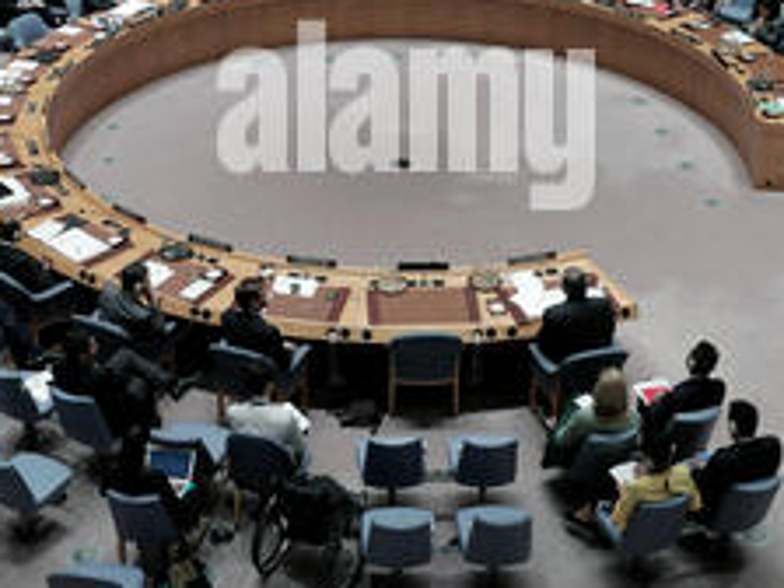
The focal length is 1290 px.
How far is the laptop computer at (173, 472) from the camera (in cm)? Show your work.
Opposite edges: (180, 445), (180, 496)
True span ≈ 30.1 cm
Apparent span = 496 − 445 = 51 px
Distance from the camera = focal length × true span / apparent span = 1290 × 30.1 / 51 = 761.4 cm
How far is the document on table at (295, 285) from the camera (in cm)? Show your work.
Opposite edges: (271, 283), (318, 288)
True span ≈ 32.9 cm
Apparent span = √((318 − 271)² + (288 − 283)²) = 47 px
Distance from the camera = focal length × true span / apparent span = 1290 × 32.9 / 47 = 903.0 cm
